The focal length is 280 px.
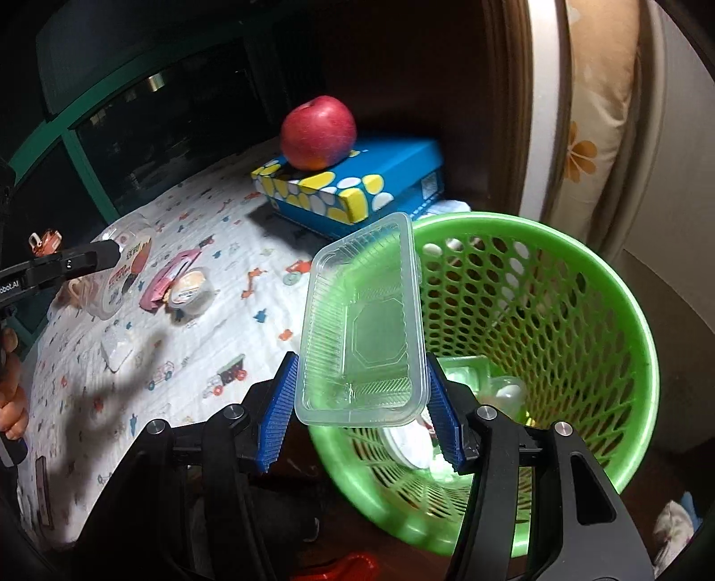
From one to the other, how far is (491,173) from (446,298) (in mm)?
157

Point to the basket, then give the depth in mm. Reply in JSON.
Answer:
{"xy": [581, 277], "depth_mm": 193}

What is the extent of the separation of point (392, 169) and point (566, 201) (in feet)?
1.524

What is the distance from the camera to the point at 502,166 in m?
0.264

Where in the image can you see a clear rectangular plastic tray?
[362, 331]

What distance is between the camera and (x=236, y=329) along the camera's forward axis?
0.273 metres

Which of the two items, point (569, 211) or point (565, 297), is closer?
point (565, 297)

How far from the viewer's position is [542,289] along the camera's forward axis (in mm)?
239

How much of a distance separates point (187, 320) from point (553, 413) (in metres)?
0.460

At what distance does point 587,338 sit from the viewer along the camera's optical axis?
19.6 centimetres

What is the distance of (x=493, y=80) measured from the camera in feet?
0.619

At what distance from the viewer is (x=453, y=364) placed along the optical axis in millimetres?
369

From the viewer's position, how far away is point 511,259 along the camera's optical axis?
246mm

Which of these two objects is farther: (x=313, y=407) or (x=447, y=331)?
(x=447, y=331)

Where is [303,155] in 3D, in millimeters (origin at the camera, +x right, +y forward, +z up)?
(-60, 264, 141)

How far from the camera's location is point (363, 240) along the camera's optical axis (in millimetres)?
131

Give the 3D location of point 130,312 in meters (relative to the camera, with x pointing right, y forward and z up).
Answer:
(-0.390, 0.348, -0.041)

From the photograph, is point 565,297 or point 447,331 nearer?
point 565,297

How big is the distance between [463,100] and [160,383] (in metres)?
0.463
